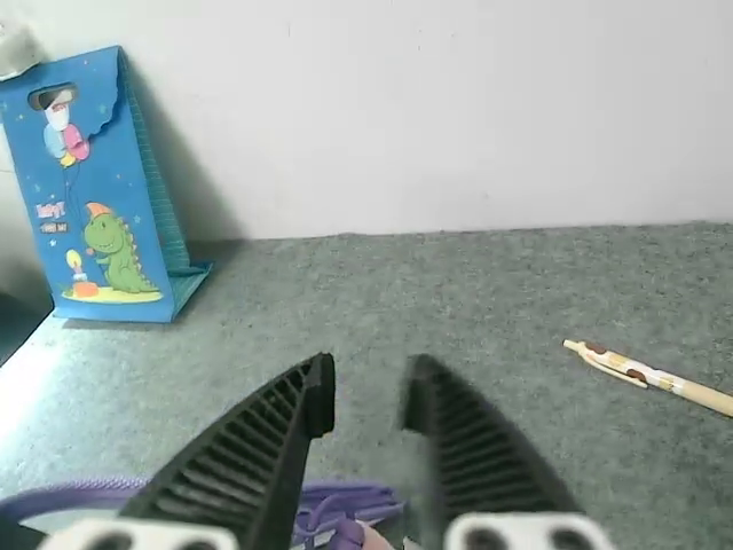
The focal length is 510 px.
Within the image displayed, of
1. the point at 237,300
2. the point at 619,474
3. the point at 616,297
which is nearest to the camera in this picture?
the point at 619,474

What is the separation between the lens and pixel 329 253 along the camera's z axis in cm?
54.4

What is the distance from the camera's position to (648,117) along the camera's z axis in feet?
1.228

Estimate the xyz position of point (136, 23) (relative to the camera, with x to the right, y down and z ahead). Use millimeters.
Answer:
(-211, -221, 453)

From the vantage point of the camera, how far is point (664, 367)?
1.123ft

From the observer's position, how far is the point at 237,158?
20.87 inches

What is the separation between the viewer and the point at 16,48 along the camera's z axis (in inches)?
19.54

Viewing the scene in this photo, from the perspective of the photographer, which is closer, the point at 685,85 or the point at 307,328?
the point at 685,85

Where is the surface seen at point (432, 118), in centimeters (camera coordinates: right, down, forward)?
(4.5, -13.1, 43.1)

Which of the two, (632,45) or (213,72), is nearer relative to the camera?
(632,45)

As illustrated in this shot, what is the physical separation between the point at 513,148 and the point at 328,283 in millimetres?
214

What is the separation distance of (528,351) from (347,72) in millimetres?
264

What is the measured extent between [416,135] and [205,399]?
0.295m

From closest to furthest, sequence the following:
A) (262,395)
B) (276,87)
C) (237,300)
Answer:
(262,395)
(276,87)
(237,300)

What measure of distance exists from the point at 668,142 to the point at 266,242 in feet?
1.345

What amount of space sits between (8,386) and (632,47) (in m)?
0.671

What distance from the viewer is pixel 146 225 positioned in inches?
20.36

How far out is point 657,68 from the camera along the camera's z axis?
1.145ft

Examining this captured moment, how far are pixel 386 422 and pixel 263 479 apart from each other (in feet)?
0.997

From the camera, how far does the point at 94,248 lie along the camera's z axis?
0.554 metres

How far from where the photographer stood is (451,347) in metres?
0.408

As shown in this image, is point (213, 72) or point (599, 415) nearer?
point (599, 415)

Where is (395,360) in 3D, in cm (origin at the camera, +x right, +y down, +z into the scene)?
(1.4, 6.8, 41.8)
